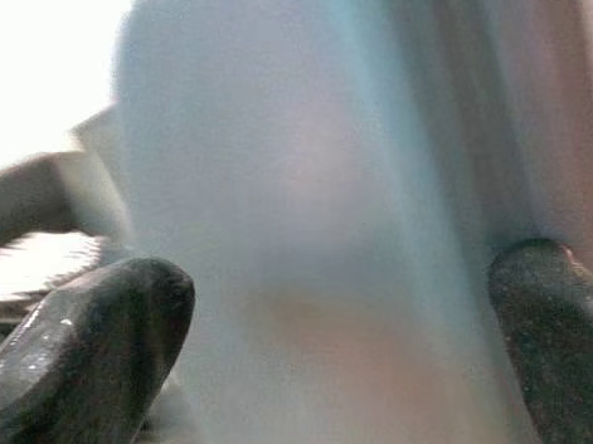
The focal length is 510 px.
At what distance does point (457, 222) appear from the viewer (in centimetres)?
9.2

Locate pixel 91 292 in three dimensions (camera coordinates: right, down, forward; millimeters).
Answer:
(-30, 10, 74)

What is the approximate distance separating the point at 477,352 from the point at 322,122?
54 mm

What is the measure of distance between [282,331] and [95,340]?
0.058 m

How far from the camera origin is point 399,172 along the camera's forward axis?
0.093m

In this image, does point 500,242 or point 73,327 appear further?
point 500,242

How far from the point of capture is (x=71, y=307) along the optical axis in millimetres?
69

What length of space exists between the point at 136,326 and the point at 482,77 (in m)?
0.073

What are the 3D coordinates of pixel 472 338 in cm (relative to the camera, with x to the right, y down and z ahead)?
(3.4, 2.3, 9.6)

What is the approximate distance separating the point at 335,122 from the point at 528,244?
0.138 feet

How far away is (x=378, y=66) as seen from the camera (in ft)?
0.291

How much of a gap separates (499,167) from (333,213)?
0.034m

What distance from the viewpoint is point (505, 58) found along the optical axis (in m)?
0.090

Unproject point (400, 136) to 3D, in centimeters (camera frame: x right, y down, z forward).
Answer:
(1.8, -1.5, 9.0)

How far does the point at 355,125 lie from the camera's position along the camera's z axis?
3.74 inches

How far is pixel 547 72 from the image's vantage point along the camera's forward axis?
0.095 meters

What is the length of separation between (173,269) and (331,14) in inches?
2.18

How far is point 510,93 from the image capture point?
0.298ft

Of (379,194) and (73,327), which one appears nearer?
(73,327)

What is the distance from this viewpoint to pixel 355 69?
0.092 metres

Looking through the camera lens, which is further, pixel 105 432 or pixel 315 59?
pixel 315 59
